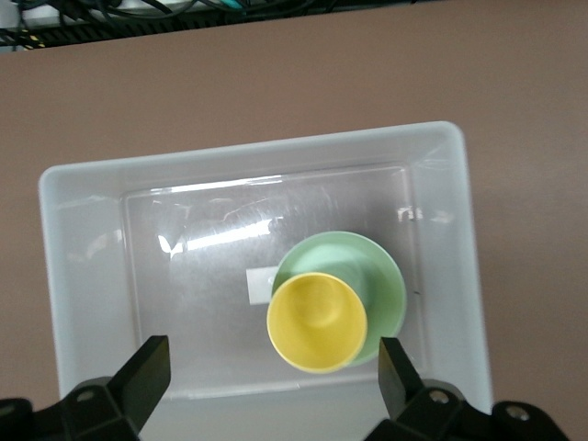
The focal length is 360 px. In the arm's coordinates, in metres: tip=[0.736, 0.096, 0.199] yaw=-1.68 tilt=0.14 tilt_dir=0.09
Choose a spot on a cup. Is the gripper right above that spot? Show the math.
Cup: at (317, 321)
Spot straight below the gripper: (291, 303)
Error right in the picture: about 0.023 m
Error up in the picture: about -0.019 m
Picture right, in the arm's axes = (cos(yaw), sin(yaw)) = (cos(-1.68), sin(-1.68)) = (-0.109, -0.994)
Picture up, in the arm's axes = (-sin(yaw), cos(yaw)) = (0.994, -0.109)
Move = error right * picture right + error up * picture up = 0.023 * (-0.109, -0.994) + (-0.019) * (0.994, -0.109) = (-0.021, -0.021) m
Target = tip + move = (0.736, 0.096) + (-0.021, -0.021) = (0.715, 0.075) m
Distance to move = sqrt((-0.021)^2 + (-0.021)^2) = 0.030 m
Lined up (within 0.02 m)? 0.030 >= 0.02, so no
